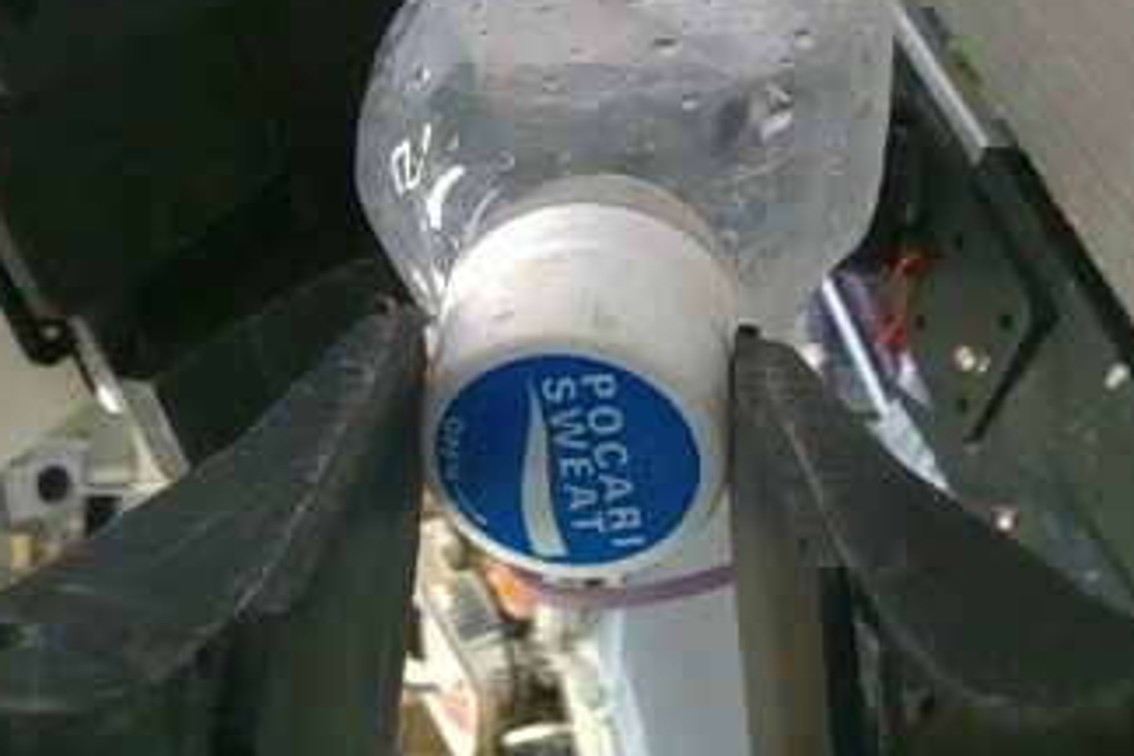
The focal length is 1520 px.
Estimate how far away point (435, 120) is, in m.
0.18
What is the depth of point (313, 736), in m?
0.10
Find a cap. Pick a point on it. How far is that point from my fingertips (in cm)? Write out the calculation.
Where the fingertips would meet: at (575, 351), depth ≈ 14.9 cm
Cap: at (593, 306), depth ≈ 13.7 cm
Forward = object depth - fingertip depth = 13.7 - 14.9 = -1.2 cm
Right of the fingertips ≈ 0.2 cm
Down from the fingertips ≈ -0.5 cm
Straight-line distance = √(forward² + right² + down²) = √((-1.2)² + 0.2² + (-0.5)²) = 1.3 cm
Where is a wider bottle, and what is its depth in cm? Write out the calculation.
Position in the image: (624, 106)
Opposite edges: (396, 17), (841, 254)
Apparent size = √((841 - 396)² + (254 - 17)²) = 504 px
Physical size ≈ 6.4 cm
Depth = focal length × physical size / apparent size = 1520 × 6.4 / 504 = 19.3 cm
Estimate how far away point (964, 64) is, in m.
0.54
